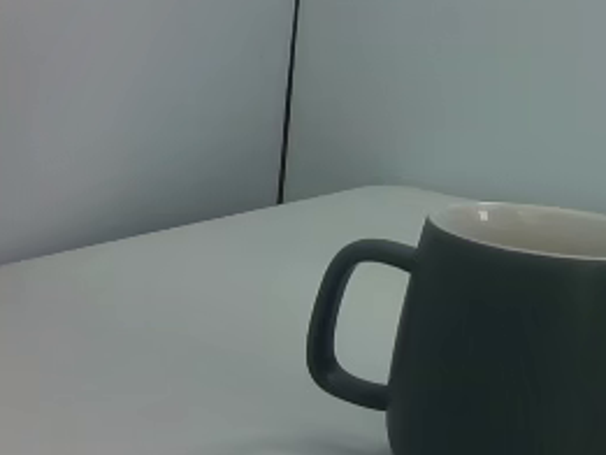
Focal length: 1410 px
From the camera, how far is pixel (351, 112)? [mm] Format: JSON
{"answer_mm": 946}
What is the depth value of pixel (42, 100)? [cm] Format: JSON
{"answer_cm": 70.0}
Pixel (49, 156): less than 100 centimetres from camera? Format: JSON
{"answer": true}
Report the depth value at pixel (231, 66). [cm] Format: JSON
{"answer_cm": 86.4}
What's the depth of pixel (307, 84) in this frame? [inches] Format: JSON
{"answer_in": 37.4}
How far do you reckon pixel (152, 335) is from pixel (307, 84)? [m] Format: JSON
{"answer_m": 0.383}
